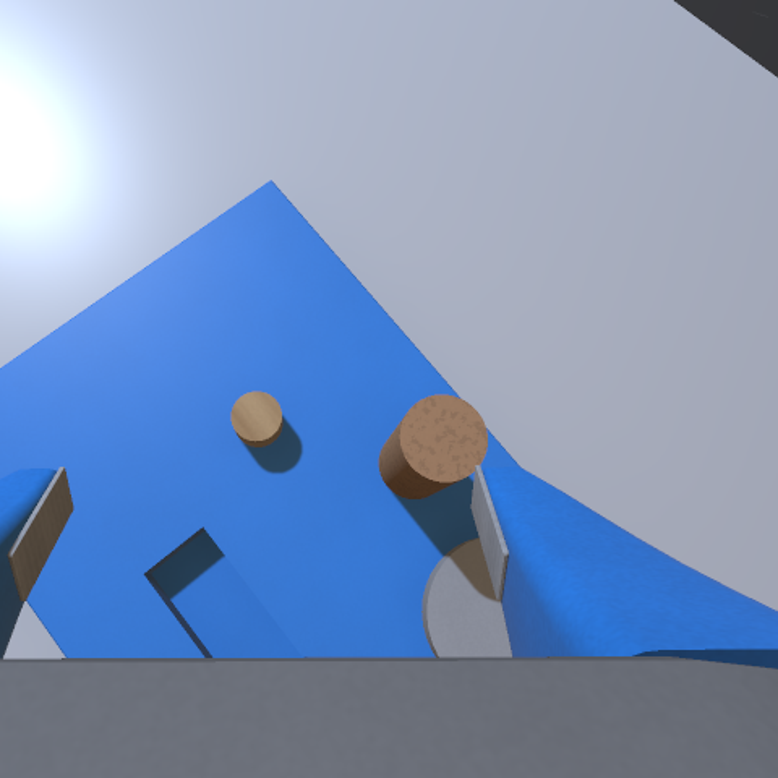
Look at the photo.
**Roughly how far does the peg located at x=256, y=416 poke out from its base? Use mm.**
10 mm.

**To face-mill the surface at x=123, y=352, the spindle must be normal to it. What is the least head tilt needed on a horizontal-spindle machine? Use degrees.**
90°.

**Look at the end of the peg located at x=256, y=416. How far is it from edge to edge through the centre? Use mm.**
14 mm.

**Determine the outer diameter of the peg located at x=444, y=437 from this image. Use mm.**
20 mm.

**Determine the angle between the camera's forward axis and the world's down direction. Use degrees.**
16°.

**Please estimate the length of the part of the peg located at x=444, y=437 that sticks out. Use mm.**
43 mm.

